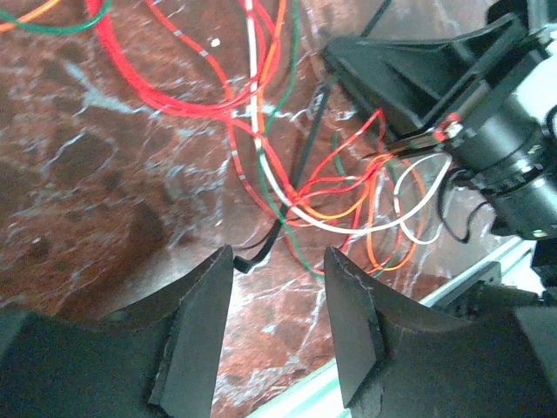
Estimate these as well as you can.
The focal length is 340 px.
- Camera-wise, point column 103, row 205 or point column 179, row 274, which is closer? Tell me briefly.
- Point column 103, row 205, by the look of it.
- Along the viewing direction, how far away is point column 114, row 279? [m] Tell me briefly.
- 0.143 m, roughly.
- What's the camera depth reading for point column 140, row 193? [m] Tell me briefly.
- Looks like 0.150 m.
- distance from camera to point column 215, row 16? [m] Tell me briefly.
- Around 0.172 m.
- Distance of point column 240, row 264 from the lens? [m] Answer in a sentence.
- I'd estimate 0.186 m.
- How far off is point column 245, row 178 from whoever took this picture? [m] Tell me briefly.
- 0.188 m from the camera.
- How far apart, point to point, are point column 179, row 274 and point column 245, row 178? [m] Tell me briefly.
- Close to 0.062 m.
